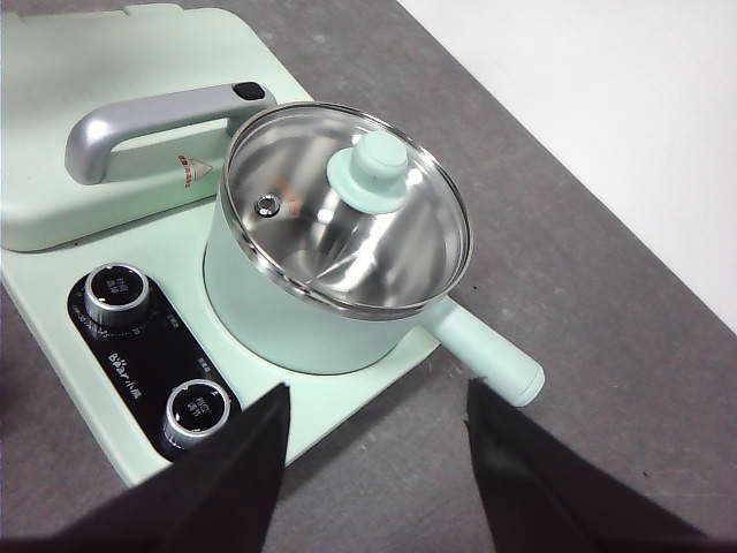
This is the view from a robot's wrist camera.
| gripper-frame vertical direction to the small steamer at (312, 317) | down |
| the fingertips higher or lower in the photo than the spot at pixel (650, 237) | lower |
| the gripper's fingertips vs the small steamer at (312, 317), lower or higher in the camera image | lower |
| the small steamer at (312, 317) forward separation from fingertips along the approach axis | 14.9 cm |
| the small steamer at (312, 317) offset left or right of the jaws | left by 3.6 cm |
